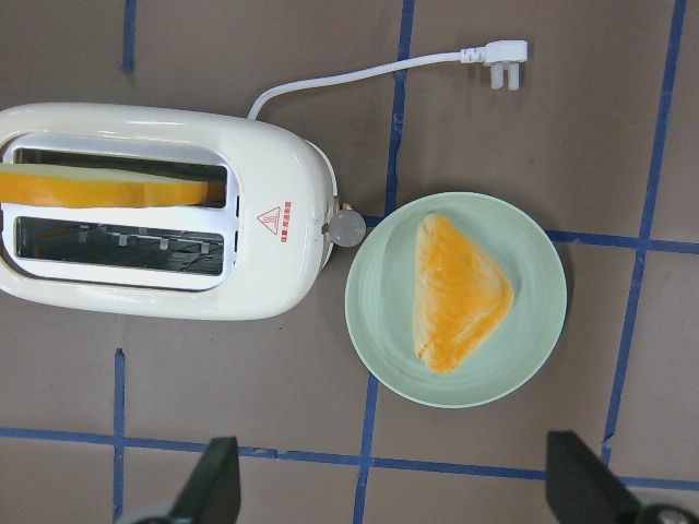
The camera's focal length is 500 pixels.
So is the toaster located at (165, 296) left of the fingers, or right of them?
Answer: Left.
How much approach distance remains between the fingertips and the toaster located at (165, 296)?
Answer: Something like 16.1 cm.
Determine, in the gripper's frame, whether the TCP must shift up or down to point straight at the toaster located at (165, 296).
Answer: It's up.
